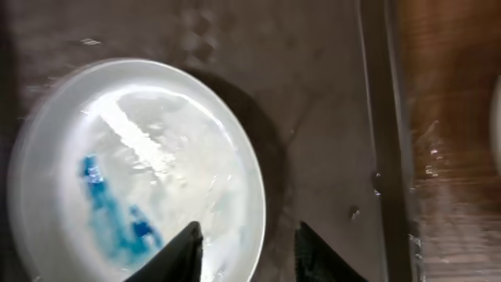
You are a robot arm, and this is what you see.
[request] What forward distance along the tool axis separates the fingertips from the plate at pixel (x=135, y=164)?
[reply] 8.8 cm
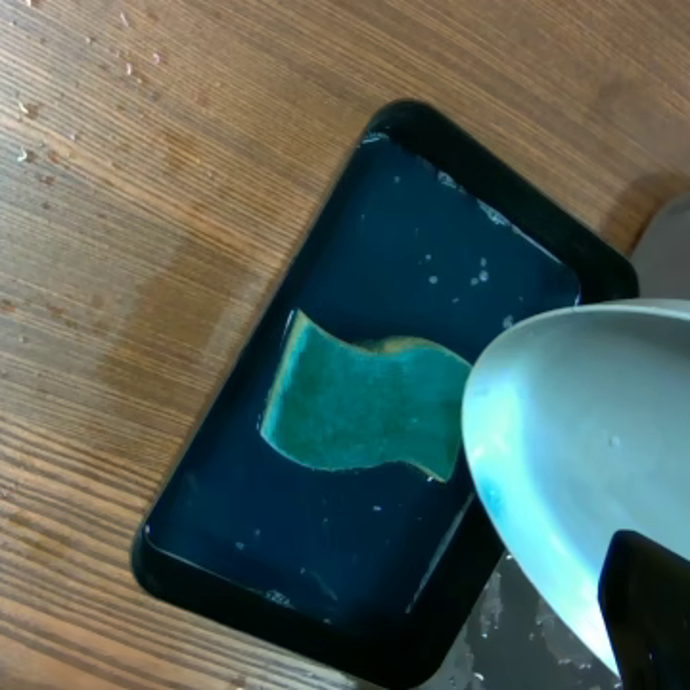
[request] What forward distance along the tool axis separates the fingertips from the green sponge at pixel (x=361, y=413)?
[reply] 19.7 cm
